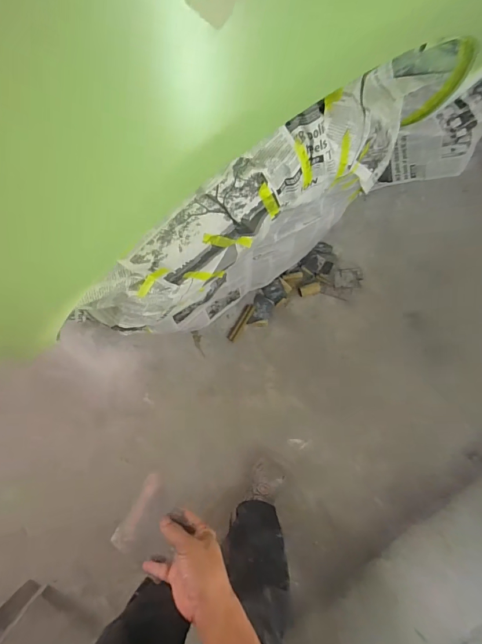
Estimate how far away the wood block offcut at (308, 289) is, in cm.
117.0
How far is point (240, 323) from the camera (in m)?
1.198
